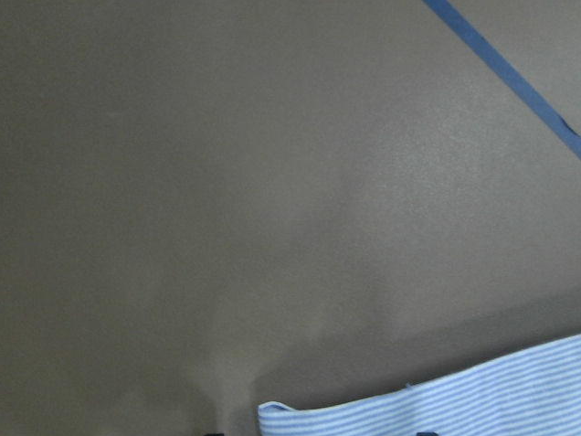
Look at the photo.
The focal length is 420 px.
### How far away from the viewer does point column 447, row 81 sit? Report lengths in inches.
~8.4in

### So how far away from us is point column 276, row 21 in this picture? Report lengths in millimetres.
~193mm

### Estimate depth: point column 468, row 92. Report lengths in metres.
~0.217m

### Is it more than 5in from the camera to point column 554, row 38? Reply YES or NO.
YES

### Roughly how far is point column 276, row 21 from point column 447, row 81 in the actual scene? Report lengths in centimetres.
~9.0cm

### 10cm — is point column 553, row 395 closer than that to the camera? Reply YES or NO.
NO

